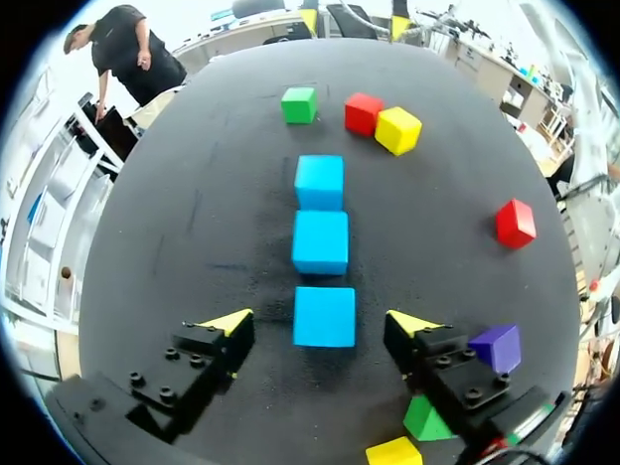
is the camera less than 20 centimetres away from the surface at (380, 309) yes
How far does the camera sit from the surface at (236, 67) (cm)? Digits only. 34.4
How far does the surface at (197, 337) sit from the surface at (387, 333) (cm)? Digits only. 9.7
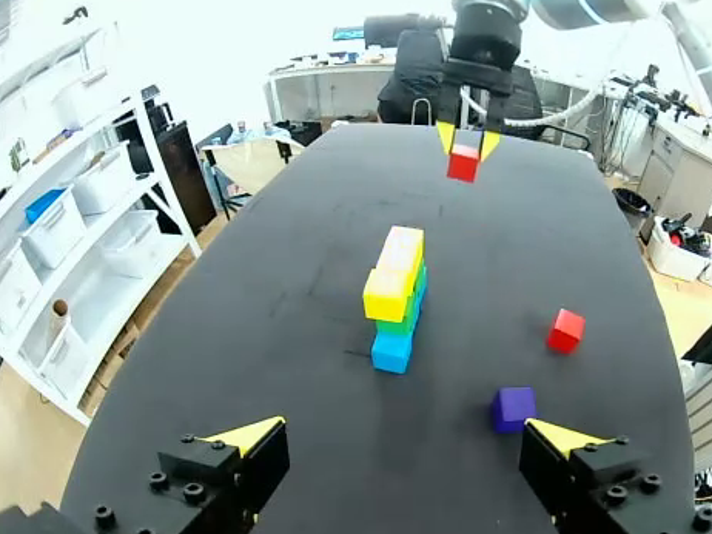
is the camera less than 90 centimetres away from the surface at (285, 233) yes
How far does the camera sit from the surface at (654, 127) (cm)? Digits only. 131.5
How far does the surface at (282, 241) sit from the surface at (332, 116) (cm)? Digits only. 332.4
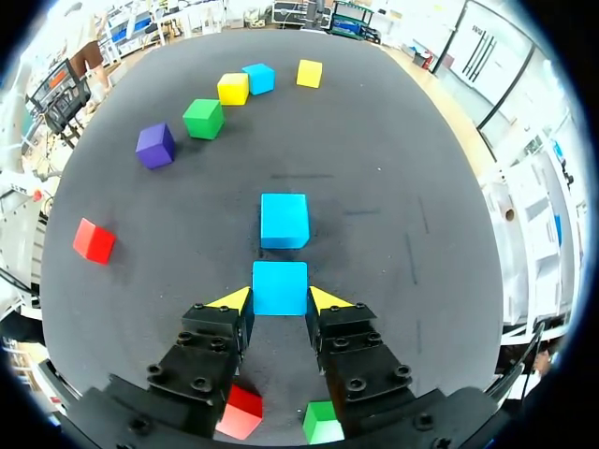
is the camera less than 8 centimetres away from the surface at (191, 266) no
How far does the camera sit from the surface at (191, 245) (cm)? Digits only. 14.0
How far does the surface at (332, 102) sit from the surface at (191, 266) (cm)? Digits only. 24.1
